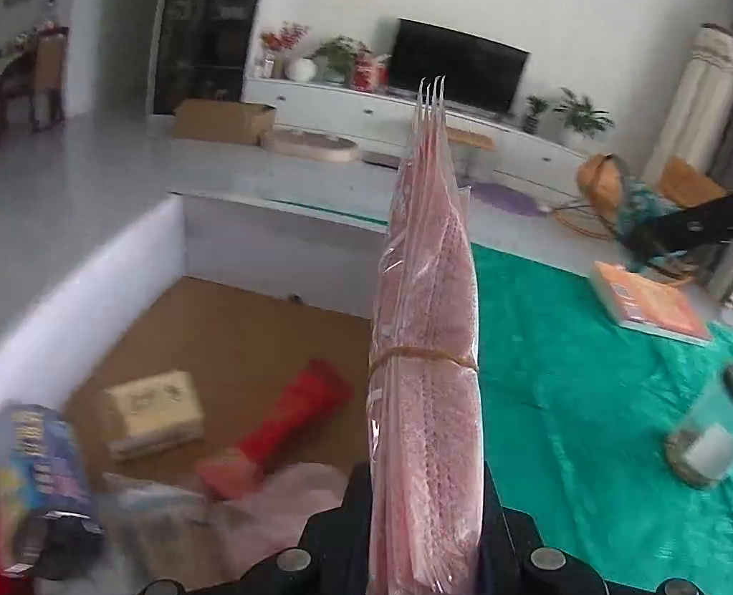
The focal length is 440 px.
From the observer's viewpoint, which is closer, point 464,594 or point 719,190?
point 464,594

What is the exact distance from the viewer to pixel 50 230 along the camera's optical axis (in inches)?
61.46

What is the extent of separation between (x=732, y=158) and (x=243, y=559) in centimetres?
307.0

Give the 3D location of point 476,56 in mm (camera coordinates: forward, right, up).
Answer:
(2461, 638, 1566)

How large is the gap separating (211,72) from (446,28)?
1579 mm

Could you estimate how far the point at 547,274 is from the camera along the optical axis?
626mm

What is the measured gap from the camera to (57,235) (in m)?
1.543

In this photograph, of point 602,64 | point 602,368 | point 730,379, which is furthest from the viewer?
point 602,64

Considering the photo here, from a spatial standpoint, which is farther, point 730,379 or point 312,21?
point 312,21

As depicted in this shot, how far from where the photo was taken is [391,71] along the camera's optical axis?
8.556 ft

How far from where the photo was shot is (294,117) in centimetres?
271.9

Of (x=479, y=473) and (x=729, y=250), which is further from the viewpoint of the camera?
(x=729, y=250)

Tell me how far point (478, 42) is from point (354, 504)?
2948 millimetres

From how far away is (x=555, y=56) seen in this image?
7.767 ft

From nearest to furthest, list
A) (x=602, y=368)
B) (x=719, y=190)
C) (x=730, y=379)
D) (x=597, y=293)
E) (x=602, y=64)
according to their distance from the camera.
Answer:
(x=730, y=379) < (x=602, y=368) < (x=597, y=293) < (x=719, y=190) < (x=602, y=64)

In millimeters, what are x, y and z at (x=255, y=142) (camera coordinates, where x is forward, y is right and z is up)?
(2574, -699, 974)

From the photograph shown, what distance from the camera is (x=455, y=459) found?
0.286ft

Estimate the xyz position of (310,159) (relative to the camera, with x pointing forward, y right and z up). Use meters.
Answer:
(2.539, -0.343, 0.827)

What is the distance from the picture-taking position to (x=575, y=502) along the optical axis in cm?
29.7

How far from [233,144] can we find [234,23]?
0.909 m

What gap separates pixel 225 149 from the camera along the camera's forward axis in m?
2.507

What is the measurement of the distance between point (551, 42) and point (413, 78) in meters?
0.930

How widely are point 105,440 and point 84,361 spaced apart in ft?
0.283
